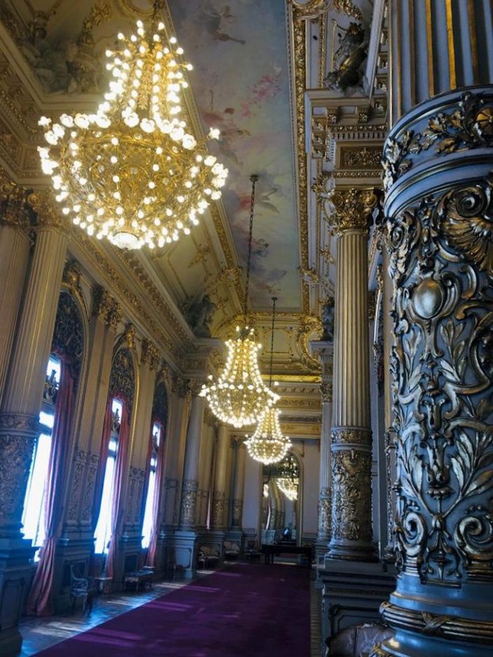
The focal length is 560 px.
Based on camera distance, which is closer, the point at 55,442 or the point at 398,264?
the point at 398,264

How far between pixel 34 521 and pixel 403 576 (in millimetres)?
8187

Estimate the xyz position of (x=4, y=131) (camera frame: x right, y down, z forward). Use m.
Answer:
(-3.07, -2.50, 7.16)

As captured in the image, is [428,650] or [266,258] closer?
[428,650]

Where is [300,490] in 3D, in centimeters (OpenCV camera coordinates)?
(207, 622, 2159)

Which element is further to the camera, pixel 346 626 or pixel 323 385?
pixel 323 385

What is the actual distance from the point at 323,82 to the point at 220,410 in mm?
5807

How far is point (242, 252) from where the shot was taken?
1470 centimetres

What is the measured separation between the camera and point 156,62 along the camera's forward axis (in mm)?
5555

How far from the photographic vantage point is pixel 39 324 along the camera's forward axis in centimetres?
729

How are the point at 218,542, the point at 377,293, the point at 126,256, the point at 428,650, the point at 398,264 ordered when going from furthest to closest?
the point at 218,542, the point at 126,256, the point at 377,293, the point at 398,264, the point at 428,650

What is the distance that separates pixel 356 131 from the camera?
22.0ft

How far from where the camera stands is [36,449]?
842 centimetres

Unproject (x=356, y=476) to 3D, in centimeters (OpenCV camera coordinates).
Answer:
(114, 152, 581)

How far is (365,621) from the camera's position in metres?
5.18

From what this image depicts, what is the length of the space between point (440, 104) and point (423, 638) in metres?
1.34

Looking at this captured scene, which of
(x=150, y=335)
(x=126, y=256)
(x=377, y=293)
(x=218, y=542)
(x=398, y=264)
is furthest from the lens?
(x=218, y=542)

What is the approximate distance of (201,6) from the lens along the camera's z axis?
7.75 meters

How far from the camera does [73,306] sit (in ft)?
30.8

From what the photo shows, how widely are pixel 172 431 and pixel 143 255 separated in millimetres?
5852

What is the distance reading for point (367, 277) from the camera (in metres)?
6.57

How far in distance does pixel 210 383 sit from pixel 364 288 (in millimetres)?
9878

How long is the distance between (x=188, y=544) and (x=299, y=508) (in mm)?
7357
